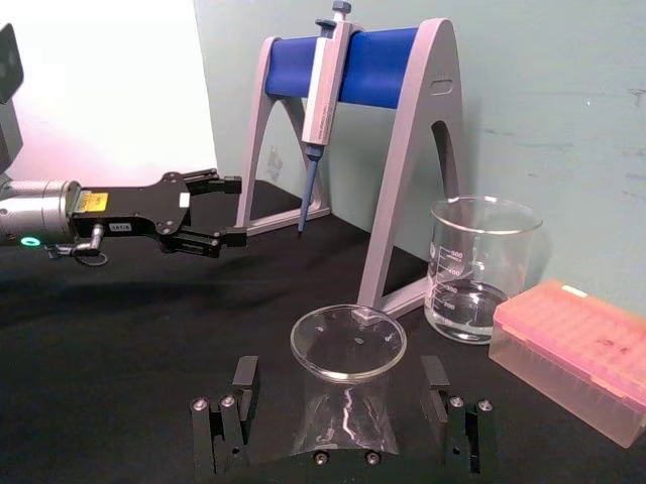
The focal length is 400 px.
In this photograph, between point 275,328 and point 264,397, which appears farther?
point 275,328

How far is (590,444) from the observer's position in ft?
0.903

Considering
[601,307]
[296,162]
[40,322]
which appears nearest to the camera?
[601,307]

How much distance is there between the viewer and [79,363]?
36.0 centimetres

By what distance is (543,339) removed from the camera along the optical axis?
30.7cm

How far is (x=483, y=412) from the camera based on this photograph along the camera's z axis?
0.436 feet

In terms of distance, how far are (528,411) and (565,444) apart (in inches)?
1.22

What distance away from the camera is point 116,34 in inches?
33.73

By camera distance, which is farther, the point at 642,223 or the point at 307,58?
the point at 307,58

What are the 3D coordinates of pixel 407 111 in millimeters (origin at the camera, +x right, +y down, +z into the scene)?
(73, -111, 336)

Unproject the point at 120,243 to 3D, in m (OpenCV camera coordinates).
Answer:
(-0.297, 0.002, 0.587)

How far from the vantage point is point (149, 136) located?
97.0cm

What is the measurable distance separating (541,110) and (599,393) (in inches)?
9.43

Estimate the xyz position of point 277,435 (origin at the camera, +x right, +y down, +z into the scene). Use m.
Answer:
(-0.032, 0.140, 0.286)

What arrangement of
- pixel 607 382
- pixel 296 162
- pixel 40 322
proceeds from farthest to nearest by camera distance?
1. pixel 296 162
2. pixel 40 322
3. pixel 607 382

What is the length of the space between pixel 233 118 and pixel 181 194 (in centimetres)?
60.0

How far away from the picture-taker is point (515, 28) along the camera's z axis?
355 millimetres

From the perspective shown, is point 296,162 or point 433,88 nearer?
point 433,88

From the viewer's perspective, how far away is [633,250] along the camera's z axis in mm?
325

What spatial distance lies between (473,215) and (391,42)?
7.13 inches

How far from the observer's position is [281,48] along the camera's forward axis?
503 millimetres

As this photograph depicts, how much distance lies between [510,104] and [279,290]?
31.0cm

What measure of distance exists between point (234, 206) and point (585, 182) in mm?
541
